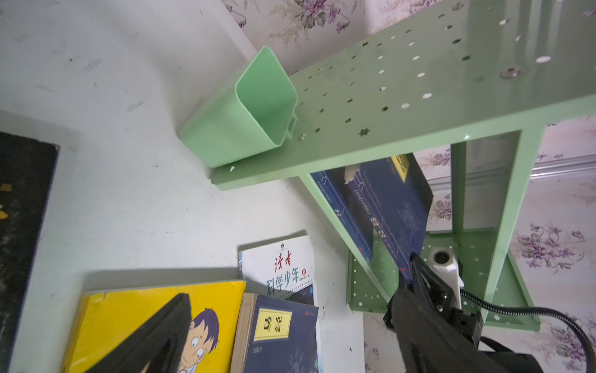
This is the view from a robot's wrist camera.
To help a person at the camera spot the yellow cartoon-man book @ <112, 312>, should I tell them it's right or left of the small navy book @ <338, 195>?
Left
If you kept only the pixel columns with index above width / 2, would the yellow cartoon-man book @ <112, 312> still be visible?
No
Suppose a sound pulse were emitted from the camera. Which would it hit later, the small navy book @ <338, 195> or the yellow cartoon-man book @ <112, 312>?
The small navy book
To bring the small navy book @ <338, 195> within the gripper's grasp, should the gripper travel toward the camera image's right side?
Yes
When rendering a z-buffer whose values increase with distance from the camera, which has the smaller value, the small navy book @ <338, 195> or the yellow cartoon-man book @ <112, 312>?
The yellow cartoon-man book
